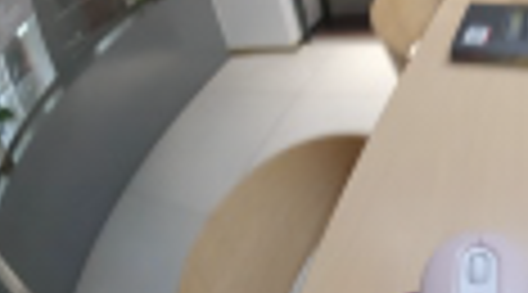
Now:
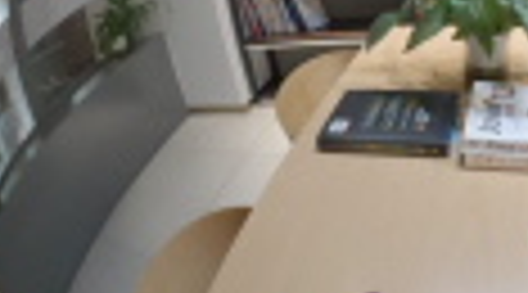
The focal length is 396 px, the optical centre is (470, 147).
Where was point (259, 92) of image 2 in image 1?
[309, 31]
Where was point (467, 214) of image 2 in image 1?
out of view
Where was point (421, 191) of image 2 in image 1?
out of view
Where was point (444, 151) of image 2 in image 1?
out of view
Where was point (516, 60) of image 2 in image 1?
out of view
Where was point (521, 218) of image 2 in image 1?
out of view
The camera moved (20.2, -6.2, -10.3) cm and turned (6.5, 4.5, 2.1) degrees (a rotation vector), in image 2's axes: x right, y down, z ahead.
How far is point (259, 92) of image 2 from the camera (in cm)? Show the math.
Same point in image 1: (309, 31)
Lens distortion: too large to triangulate
Estimated depth ~ 238.4 cm
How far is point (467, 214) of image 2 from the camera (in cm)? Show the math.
Same point in image 1: out of view, so can't triangulate
Estimated depth ~ 58.1 cm
